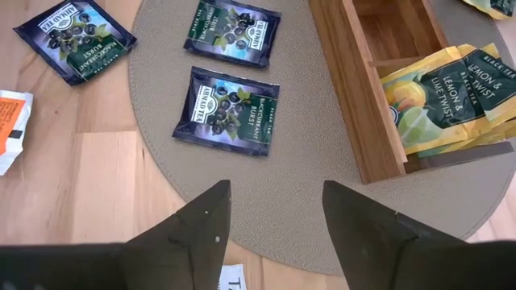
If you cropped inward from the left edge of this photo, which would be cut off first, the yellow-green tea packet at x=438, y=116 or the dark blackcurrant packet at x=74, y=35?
the dark blackcurrant packet

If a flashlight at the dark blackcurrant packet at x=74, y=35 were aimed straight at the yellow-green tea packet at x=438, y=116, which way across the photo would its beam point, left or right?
right

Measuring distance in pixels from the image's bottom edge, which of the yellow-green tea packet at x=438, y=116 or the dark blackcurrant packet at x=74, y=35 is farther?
the dark blackcurrant packet

